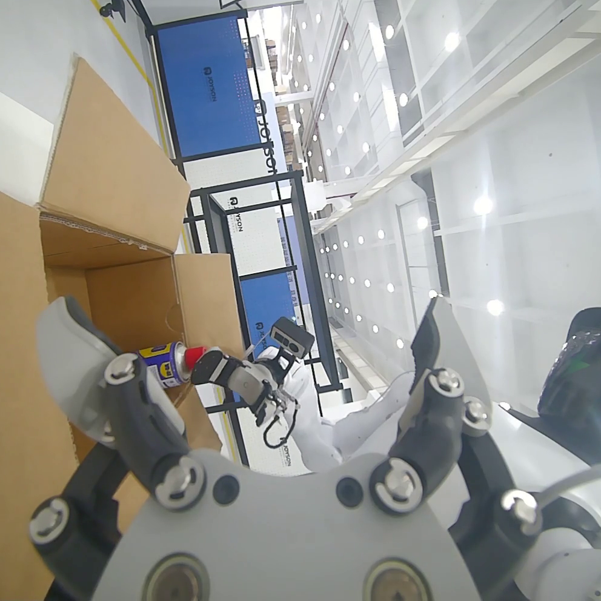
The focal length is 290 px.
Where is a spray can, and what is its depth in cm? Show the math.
Location: (166, 366)
Opposite edges: (170, 342), (180, 385)
Apparent span = sqrt((180 - 170)^2 + (385 - 342)^2) = 44 px
Physical span: about 6.7 cm
Distance = focal length * physical span / apparent span = 290 * 6.7 / 44 = 44.2 cm
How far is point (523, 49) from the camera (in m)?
3.000
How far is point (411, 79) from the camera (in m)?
4.305
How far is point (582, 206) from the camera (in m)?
2.989
